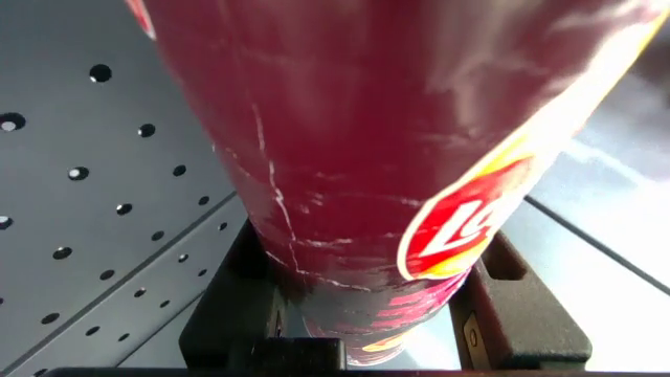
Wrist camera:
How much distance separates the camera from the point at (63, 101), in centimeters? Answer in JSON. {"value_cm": 9.9}
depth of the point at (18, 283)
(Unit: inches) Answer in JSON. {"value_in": 4.9}
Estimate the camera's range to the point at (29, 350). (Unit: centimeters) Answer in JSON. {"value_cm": 14.8}
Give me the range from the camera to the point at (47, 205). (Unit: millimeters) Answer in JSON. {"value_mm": 115}
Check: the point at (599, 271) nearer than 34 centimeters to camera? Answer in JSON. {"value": true}
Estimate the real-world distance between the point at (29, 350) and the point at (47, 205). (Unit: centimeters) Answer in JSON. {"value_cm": 7.9}
